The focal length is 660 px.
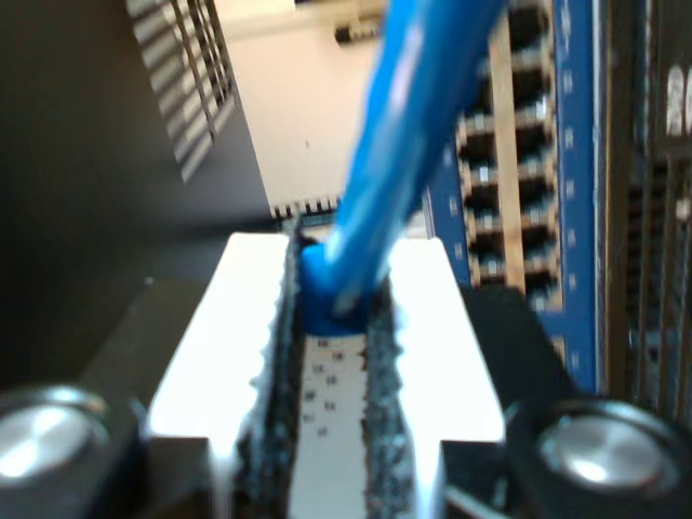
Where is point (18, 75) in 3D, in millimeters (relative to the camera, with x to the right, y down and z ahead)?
(-128, -70, 253)

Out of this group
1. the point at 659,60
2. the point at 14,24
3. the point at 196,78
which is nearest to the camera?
the point at 659,60

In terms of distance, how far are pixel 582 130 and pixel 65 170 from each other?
8.32 inches

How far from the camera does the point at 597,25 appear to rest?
0.151 m

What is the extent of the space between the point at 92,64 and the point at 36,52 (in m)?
0.046

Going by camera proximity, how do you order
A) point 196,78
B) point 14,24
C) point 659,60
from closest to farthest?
point 659,60
point 14,24
point 196,78

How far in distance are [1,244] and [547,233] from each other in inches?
7.29

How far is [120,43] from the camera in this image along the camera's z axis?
1.135 ft

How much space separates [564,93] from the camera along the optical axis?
16.1 centimetres

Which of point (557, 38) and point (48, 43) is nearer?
point (557, 38)

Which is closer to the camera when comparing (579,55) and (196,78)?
(579,55)

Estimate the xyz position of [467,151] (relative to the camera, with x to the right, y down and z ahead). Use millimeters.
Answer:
(29, -27, 169)

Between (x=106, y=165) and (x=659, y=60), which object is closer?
(x=659, y=60)

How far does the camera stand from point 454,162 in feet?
0.557

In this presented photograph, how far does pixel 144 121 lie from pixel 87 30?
2.43 inches

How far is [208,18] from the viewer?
0.513 m

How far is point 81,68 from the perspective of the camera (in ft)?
0.992

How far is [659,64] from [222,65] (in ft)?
1.422

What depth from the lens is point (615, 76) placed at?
5.99 inches

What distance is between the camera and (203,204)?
0.445 m

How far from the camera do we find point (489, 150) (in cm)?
16.9

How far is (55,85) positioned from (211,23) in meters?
0.263

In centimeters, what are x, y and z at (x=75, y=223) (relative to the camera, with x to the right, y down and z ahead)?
(-11.8, -1.4, 28.1)
